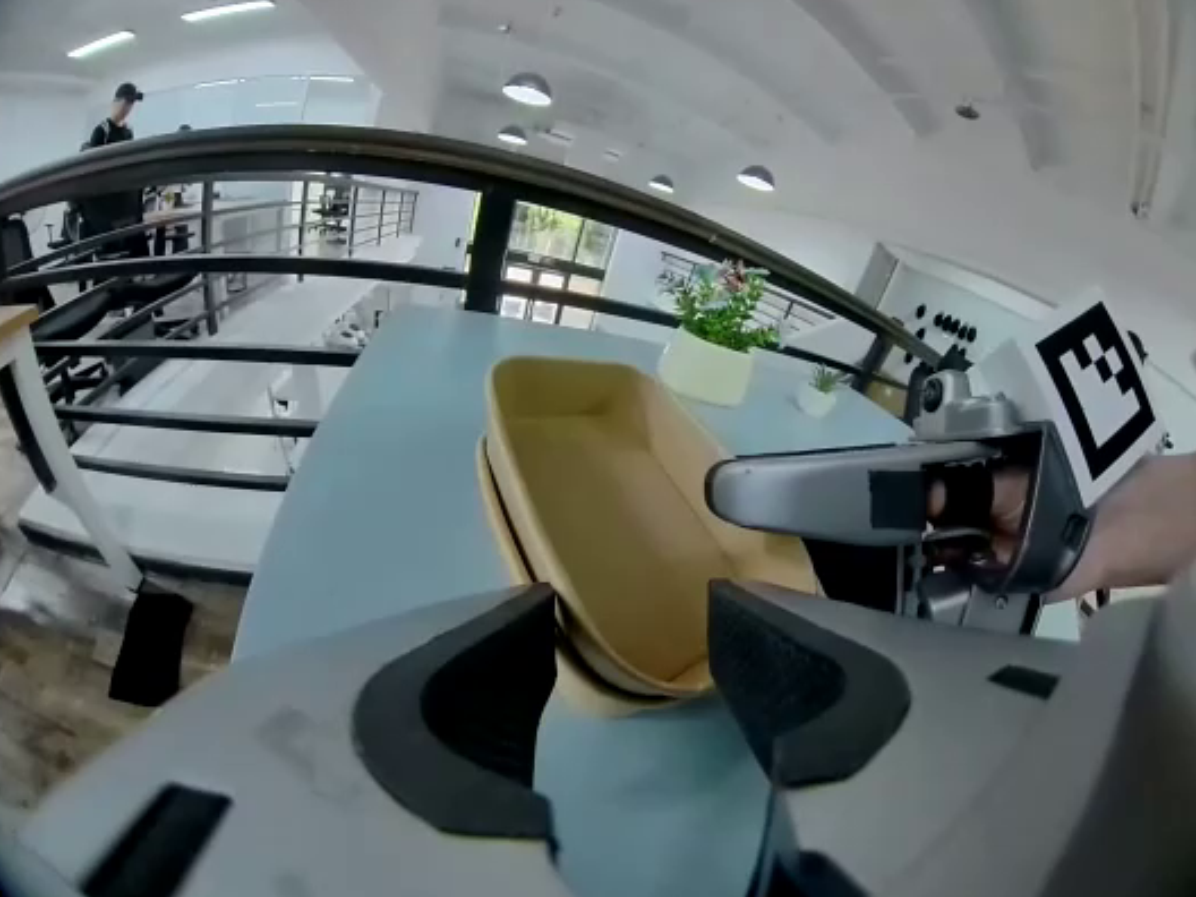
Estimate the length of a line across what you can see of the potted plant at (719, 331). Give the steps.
Physical size ~ 17.6 cm
Edge pixels: (719, 268), (719, 404)
Size in the image = 404 - 268 = 136 px
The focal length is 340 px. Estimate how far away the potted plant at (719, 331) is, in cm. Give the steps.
Depth = focal length * physical size / size in the image = 340 * 17.6 / 136 = 44.0 cm
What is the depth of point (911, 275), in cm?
418.9
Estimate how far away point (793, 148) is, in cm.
403.4
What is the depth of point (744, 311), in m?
0.41
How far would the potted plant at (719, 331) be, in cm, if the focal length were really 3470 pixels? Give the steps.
Depth = focal length * physical size / size in the image = 3470 * 17.6 / 136 = 449.1 cm
